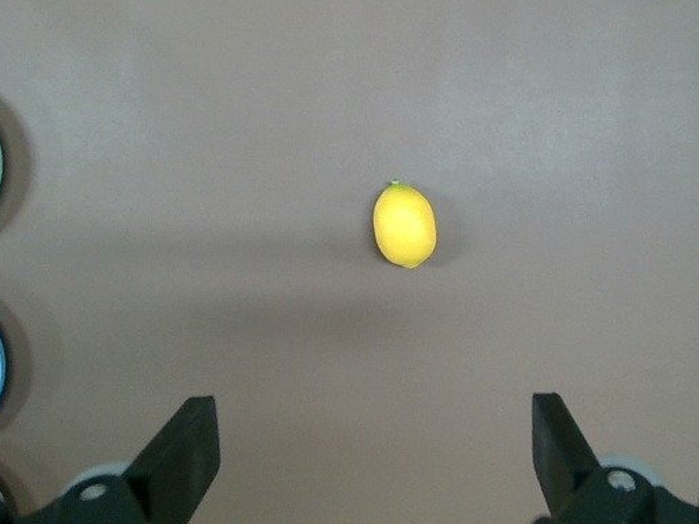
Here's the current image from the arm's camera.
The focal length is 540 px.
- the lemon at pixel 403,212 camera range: 52.5 cm
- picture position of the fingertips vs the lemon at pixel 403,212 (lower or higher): lower
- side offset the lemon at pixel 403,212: right by 0.6 cm
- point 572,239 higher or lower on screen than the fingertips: higher
